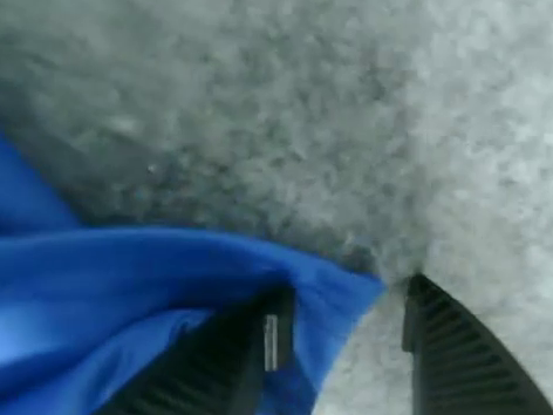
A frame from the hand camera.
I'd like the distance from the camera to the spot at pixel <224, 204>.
119 mm
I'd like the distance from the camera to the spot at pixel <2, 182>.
109 mm
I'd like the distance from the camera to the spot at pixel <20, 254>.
112 mm
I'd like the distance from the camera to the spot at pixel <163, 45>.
100 mm
